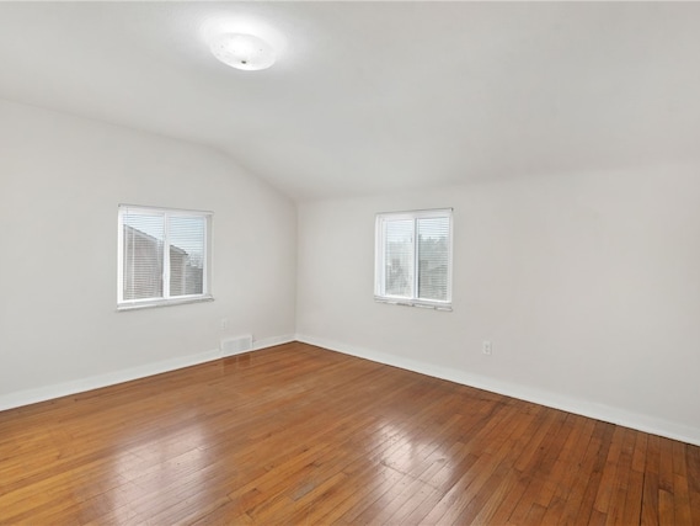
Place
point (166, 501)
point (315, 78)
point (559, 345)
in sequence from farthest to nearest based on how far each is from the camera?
1. point (559, 345)
2. point (315, 78)
3. point (166, 501)

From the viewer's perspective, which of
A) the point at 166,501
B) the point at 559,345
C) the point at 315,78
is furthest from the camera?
the point at 559,345

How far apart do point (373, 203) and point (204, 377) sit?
278 centimetres

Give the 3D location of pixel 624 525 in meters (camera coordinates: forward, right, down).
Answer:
(1.95, 1.42, 1.35)

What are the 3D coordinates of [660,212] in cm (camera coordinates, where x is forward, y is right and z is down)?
(293, 240, -39)

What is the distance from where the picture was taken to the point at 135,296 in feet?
13.3

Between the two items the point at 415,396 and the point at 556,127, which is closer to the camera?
the point at 556,127

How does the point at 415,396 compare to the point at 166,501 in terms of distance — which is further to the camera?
the point at 415,396

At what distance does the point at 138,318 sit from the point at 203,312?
0.73 m

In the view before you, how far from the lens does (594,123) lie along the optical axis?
2.74m

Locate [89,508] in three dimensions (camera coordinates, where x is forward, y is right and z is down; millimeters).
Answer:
(2048, -1394, 1310)

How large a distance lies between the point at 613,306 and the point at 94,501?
384 centimetres

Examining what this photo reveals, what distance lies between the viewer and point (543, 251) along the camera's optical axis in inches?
137

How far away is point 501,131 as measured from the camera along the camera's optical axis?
10.0 ft

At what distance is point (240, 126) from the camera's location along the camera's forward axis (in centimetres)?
374

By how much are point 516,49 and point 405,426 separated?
8.86ft

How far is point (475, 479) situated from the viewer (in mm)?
2316

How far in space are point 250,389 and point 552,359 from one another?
2840mm

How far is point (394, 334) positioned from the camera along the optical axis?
4.60 metres

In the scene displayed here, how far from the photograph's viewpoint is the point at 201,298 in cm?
453

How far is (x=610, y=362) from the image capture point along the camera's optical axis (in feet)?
10.3

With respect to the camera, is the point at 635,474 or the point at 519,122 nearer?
the point at 635,474

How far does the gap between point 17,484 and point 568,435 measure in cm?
366
